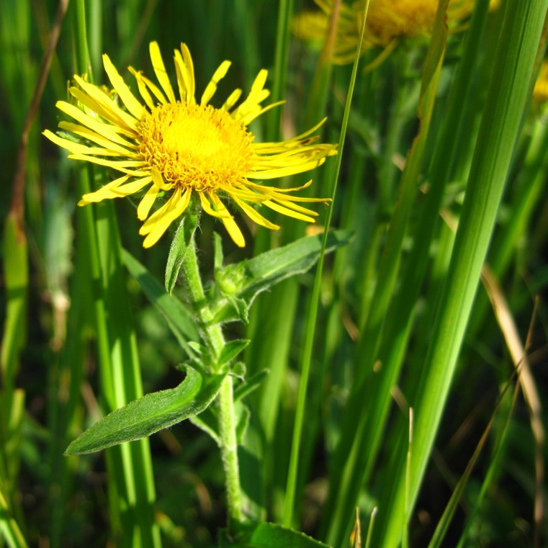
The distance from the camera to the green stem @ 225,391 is 0.128 m.
